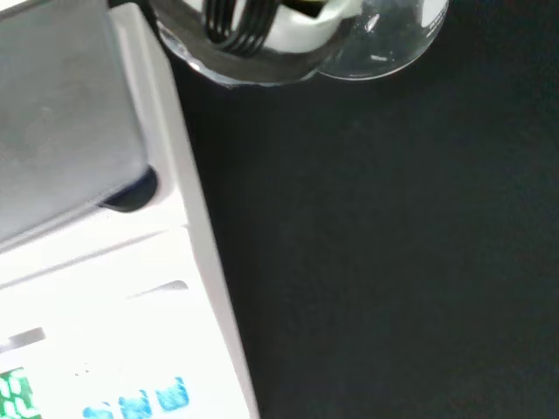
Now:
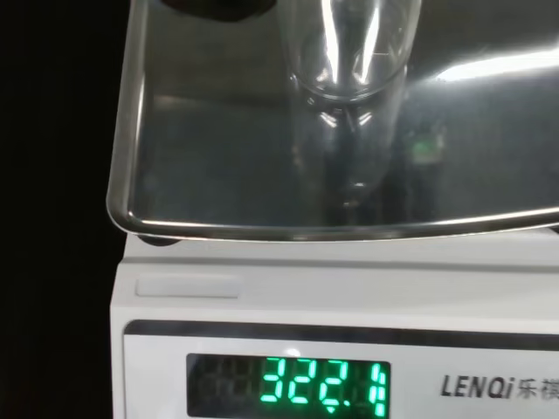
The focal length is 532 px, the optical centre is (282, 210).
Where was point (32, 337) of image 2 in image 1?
out of view
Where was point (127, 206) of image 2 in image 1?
out of view
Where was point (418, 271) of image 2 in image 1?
[28, 282]
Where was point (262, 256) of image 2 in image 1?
out of view
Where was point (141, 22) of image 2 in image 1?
out of view
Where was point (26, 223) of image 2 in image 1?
out of view
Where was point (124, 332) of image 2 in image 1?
out of view
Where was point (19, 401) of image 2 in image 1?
out of view
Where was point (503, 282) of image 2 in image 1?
[93, 266]
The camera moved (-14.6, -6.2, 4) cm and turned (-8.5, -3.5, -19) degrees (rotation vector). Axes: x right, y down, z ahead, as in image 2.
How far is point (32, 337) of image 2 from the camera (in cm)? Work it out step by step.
In image 1: out of view, so can't triangulate
Depth by eye: about 25.9 cm
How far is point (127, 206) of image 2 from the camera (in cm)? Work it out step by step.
In image 1: out of view, so can't triangulate
Depth by eye: about 20.3 cm
